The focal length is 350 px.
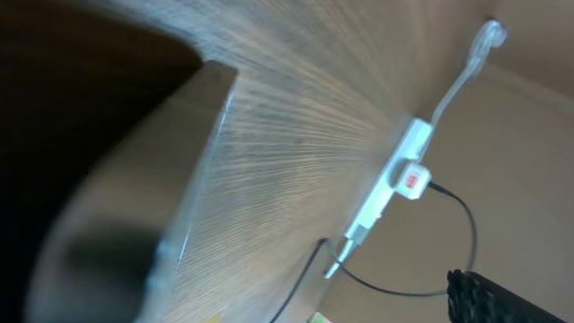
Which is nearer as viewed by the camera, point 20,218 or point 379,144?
point 20,218

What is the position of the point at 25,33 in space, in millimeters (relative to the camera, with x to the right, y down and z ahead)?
(-37, -18, 50)

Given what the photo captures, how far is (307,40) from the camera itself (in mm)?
117

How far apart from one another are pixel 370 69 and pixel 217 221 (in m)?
0.119

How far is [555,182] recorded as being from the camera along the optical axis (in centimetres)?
74.3

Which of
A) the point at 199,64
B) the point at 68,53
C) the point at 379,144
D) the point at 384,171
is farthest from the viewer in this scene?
the point at 384,171

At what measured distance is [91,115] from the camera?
0.065 metres

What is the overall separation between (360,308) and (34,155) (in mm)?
990

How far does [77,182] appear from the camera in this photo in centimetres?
7.0

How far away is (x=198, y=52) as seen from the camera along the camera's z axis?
0.259ft

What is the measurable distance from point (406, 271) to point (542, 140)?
436 mm

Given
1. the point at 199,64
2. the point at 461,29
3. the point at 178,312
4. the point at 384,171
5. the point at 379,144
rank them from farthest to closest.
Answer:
the point at 384,171 > the point at 461,29 > the point at 379,144 > the point at 178,312 > the point at 199,64

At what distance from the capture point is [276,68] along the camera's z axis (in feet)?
0.363

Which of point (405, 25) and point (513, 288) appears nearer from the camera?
point (405, 25)

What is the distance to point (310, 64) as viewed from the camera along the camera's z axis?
128 mm

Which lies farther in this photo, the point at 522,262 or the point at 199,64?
the point at 522,262

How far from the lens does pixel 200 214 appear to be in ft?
0.390

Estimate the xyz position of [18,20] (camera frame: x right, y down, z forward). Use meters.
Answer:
(-0.037, -0.019, 0.048)

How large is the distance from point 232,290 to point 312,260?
19.8cm

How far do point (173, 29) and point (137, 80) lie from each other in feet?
0.041

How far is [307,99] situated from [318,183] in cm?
9.4

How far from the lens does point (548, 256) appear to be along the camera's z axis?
29.72 inches

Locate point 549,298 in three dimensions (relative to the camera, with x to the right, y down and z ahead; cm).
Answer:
(58.9, 30.7, 75.8)
